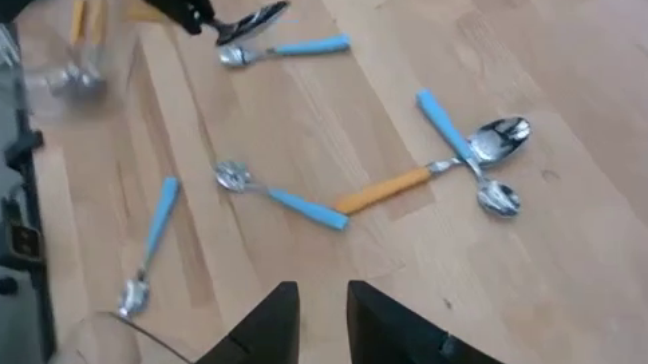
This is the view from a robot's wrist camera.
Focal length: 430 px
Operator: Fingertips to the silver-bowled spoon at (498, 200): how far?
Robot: 33.4 centimeters
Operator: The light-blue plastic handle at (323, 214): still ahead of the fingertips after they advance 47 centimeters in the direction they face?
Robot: no
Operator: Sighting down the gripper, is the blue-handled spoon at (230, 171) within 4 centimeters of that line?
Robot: no
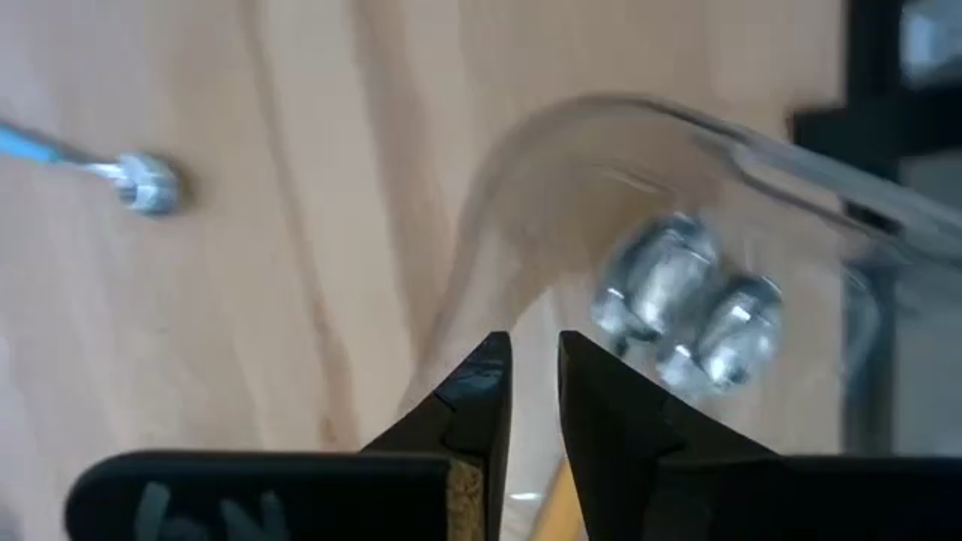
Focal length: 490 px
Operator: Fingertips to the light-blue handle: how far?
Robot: 27.9 centimeters
